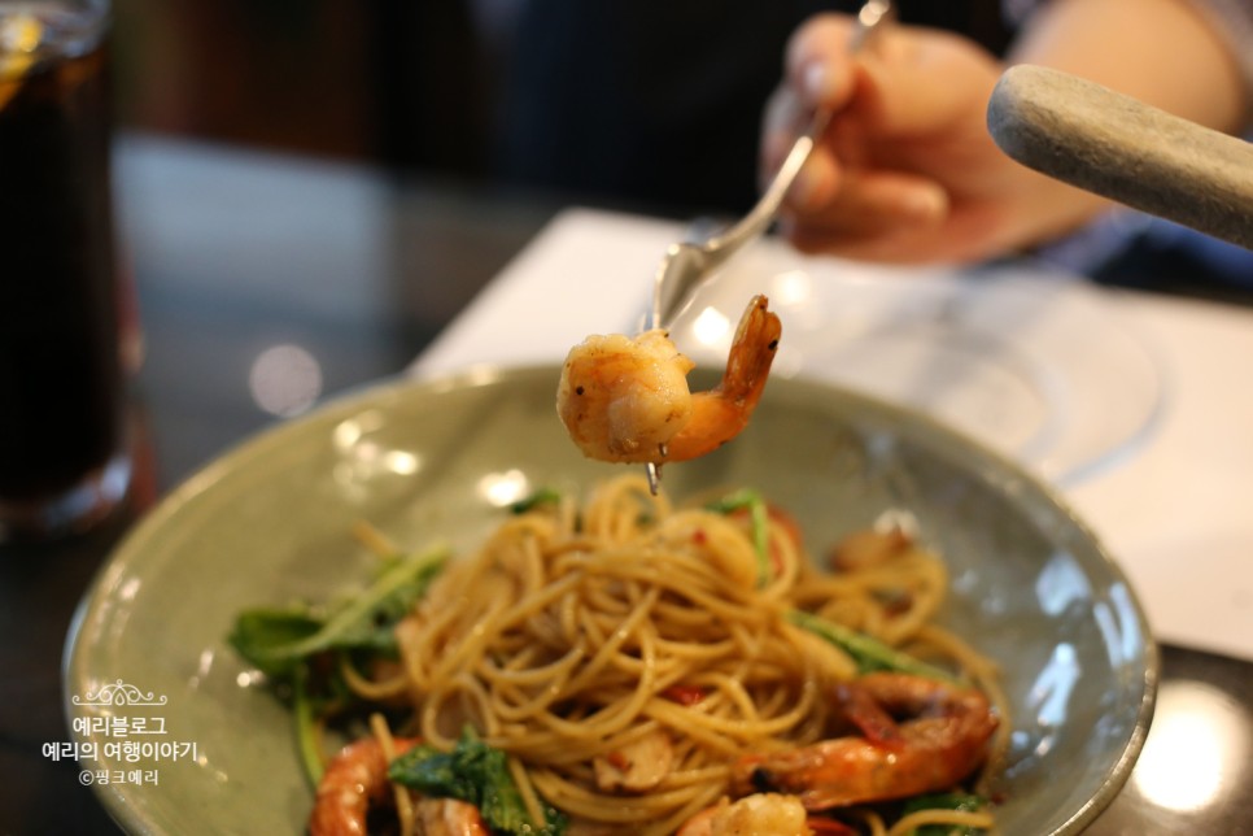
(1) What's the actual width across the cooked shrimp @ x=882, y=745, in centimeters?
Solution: 2.9 cm
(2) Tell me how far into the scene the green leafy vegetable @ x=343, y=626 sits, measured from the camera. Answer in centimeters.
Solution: 46.7 cm
